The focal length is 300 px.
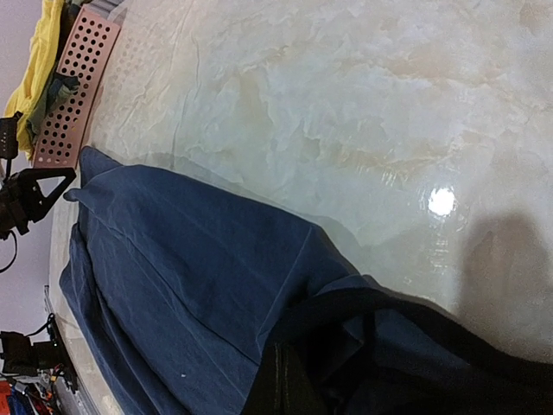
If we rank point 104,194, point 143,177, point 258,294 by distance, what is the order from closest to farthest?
point 258,294 → point 143,177 → point 104,194

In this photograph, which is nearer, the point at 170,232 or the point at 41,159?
the point at 170,232

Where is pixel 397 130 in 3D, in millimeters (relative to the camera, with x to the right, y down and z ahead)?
(55, -35, 125)

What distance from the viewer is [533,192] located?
0.087m

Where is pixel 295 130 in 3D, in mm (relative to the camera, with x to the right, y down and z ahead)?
(10, -42, 159)

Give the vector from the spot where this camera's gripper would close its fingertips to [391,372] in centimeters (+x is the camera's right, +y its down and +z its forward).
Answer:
(4.9, 2.1, 1.7)

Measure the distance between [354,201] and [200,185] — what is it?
4.25 inches

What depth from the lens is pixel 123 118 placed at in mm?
312

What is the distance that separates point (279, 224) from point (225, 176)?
5.6 cm

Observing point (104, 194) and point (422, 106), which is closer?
point (422, 106)

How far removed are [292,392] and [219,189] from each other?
0.467 ft

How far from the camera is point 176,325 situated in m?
0.207

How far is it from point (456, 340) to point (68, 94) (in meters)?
0.505

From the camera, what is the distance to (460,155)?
107 mm

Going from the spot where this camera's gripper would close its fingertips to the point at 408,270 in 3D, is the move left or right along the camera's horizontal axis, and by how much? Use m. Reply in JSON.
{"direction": "right", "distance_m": 0.055}

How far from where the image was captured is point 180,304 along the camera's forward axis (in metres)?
0.193

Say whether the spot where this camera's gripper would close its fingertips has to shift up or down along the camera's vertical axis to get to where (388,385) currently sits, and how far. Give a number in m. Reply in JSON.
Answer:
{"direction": "down", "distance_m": 0.027}

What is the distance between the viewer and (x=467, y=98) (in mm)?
106

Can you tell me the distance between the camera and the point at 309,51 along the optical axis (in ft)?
0.519

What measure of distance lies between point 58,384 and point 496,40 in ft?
3.353

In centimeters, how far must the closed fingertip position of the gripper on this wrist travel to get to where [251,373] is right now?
7.8

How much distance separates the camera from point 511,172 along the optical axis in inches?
3.67

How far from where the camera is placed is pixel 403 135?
12.3 cm

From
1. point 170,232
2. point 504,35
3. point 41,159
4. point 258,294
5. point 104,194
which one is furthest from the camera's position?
point 41,159

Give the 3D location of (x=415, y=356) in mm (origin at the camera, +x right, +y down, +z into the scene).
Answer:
(59, 64, 106)

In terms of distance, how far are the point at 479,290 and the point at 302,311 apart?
7.6cm

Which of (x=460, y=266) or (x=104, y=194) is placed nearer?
(x=460, y=266)
